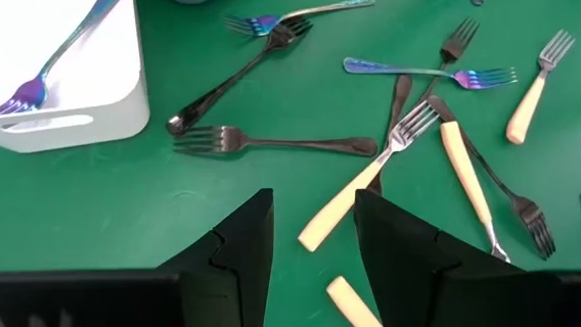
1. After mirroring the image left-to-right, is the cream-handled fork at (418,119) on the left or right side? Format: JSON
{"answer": "left"}
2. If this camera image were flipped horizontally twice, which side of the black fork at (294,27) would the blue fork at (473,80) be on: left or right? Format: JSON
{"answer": "right"}
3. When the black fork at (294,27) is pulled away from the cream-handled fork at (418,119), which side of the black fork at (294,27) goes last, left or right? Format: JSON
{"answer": "right"}
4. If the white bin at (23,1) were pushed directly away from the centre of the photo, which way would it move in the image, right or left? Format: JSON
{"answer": "left"}
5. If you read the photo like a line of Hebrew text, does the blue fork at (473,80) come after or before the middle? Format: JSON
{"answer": "before"}
